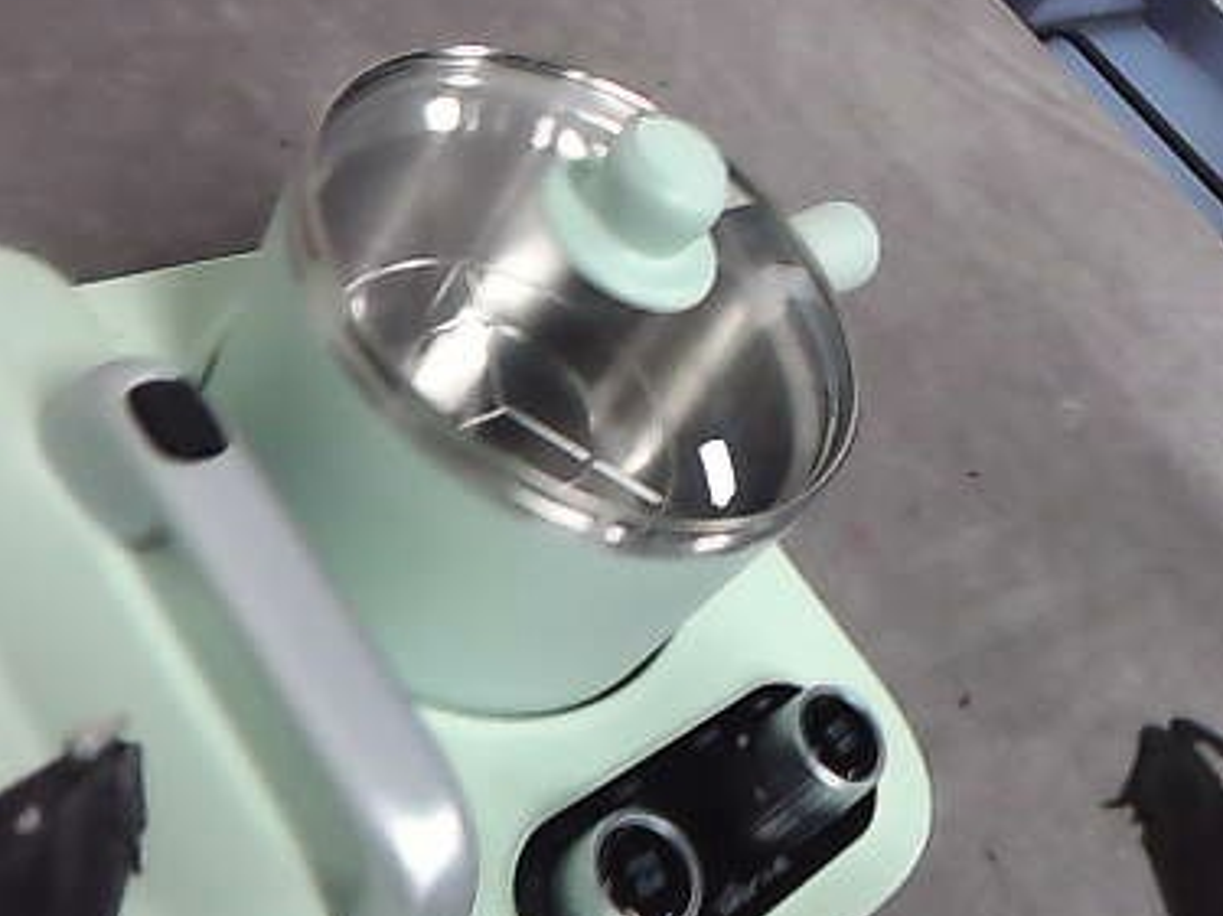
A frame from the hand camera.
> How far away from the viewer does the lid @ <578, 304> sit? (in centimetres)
37.7 centimetres
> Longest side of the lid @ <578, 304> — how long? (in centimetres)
15.3 centimetres
